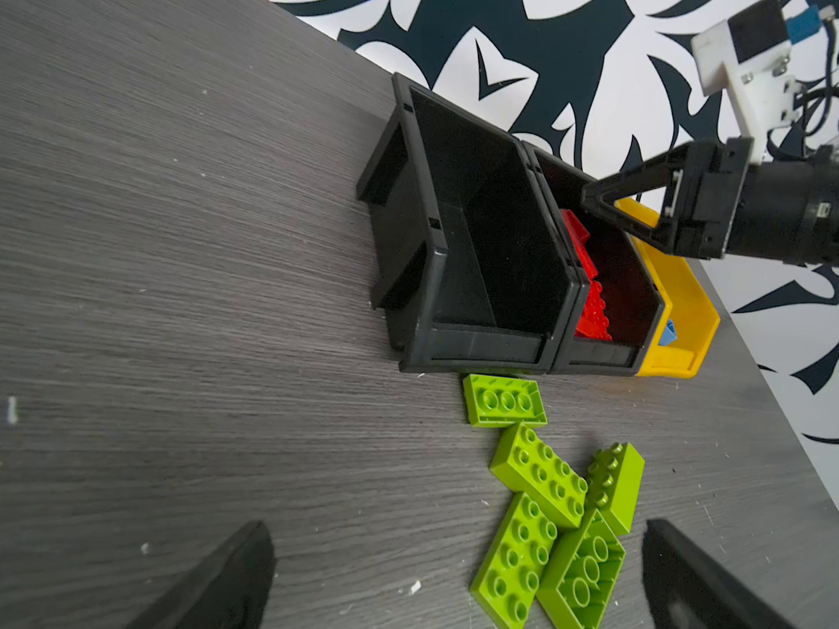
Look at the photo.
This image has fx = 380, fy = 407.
Question: which way must the yellow plastic bin at <676, 359> travel sideways to end up centred in the photo?
Answer: left

Question: Horizontal position check: is the yellow plastic bin at <676, 359> right or left of the lime green brick at <509, 575> in the image?
Answer: right

Question: In image coordinates, must the yellow plastic bin at <676, 359> move up or down to reach the lime green brick at <509, 575>?
Answer: down

Question: Would you say the lime green brick at <509, 575> is closer to the viewer than the yellow plastic bin at <676, 359>, or farther from the viewer?
Answer: closer

